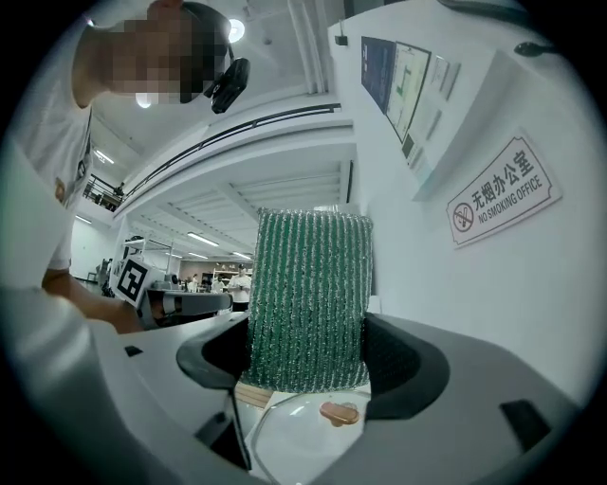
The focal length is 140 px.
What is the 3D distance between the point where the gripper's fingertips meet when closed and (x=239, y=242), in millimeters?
5077

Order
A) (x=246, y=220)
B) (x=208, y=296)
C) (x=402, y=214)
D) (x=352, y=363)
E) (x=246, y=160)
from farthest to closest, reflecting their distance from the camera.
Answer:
1. (x=246, y=220)
2. (x=246, y=160)
3. (x=402, y=214)
4. (x=208, y=296)
5. (x=352, y=363)

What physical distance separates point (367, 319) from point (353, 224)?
7.0 centimetres

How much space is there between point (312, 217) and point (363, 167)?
4.093ft

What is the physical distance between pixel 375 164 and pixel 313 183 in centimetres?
152.3

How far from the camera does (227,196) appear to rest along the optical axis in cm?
214.0

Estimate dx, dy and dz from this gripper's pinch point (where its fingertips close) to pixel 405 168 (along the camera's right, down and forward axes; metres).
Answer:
(0.332, -0.299, 0.274)

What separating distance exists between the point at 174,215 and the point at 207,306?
3760 millimetres

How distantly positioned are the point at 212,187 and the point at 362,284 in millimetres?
2415

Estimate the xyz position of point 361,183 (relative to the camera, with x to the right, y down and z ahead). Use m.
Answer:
(0.508, -0.549, 1.200)

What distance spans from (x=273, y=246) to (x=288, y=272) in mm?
22

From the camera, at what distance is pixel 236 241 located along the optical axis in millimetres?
4482

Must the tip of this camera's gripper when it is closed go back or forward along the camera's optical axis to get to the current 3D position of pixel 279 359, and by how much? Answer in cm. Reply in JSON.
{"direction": "back", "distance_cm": 2.7}

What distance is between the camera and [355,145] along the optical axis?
1.220m

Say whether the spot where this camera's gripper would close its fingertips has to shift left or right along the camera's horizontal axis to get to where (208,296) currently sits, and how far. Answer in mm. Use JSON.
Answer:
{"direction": "left", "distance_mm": 136}

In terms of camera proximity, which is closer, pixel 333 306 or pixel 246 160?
pixel 333 306

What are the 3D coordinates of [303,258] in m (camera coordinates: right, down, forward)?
(-0.002, 0.010, 0.099)

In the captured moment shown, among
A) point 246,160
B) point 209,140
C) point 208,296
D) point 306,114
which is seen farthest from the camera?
point 209,140

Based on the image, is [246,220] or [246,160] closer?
[246,160]

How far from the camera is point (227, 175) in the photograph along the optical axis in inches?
64.60

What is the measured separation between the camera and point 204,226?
3.367 m

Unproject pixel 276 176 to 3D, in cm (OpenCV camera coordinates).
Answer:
(-45.4, -102.3, 204.9)

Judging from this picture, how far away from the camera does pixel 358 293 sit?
9.4cm

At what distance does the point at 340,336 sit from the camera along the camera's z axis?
0.277 feet

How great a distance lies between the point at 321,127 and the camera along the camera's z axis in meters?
1.295

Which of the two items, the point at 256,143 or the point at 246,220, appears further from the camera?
the point at 246,220

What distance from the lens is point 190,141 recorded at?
2.700 metres
